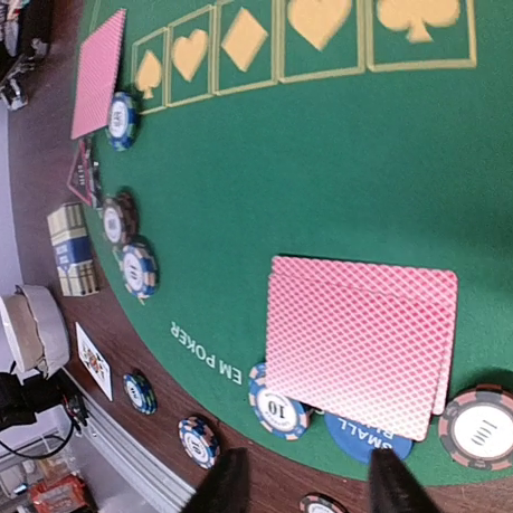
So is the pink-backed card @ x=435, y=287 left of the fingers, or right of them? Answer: right
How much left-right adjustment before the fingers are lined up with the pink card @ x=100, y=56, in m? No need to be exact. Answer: left 0.17 meters
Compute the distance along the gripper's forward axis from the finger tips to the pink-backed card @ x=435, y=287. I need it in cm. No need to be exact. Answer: approximately 6 centimeters
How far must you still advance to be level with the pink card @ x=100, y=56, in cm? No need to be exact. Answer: approximately 23 centimeters
